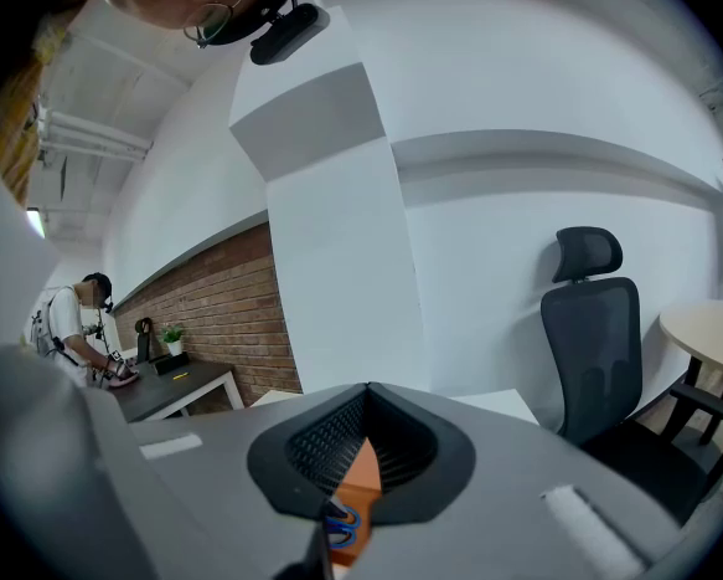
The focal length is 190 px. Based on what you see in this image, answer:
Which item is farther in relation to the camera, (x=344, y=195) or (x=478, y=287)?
(x=478, y=287)

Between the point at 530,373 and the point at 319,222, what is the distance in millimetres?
914

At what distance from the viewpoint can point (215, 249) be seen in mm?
882

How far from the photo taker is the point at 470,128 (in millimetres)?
366

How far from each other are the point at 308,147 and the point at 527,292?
838mm

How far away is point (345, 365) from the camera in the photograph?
1.706 ft

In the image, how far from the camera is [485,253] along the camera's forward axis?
21.27 inches

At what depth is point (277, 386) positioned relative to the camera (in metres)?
0.866

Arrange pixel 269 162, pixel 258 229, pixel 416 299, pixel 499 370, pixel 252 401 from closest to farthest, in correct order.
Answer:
pixel 416 299 < pixel 269 162 < pixel 499 370 < pixel 258 229 < pixel 252 401

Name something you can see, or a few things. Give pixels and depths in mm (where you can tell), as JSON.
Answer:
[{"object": "container", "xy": [362, 471]}, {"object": "brick wall", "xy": [222, 312], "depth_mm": 916}, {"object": "scissors", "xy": [341, 522]}]

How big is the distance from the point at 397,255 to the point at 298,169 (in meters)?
0.399

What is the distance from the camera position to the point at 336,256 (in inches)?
19.30

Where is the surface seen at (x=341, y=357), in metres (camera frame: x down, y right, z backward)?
(0.193, -0.058, -0.519)

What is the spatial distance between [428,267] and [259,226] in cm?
74.8

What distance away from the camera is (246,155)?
24.06 inches

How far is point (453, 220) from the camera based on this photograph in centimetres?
55.8

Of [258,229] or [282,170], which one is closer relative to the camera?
[282,170]

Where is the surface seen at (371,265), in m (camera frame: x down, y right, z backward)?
(-0.063, 0.025, -0.466)
